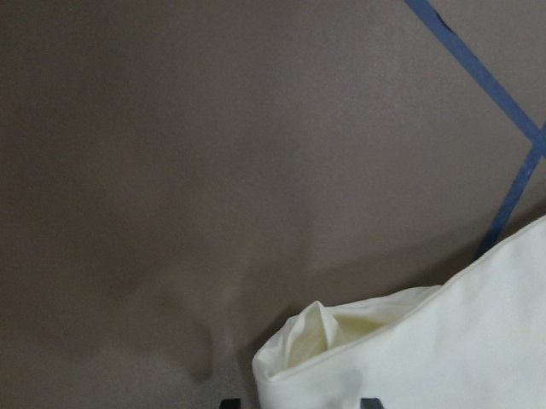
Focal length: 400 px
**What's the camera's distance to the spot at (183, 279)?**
About 16.4 centimetres.

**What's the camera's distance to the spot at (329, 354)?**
About 17.4 centimetres.

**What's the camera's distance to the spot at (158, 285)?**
About 16.0 centimetres.

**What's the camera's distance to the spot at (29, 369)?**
About 14.6 centimetres.

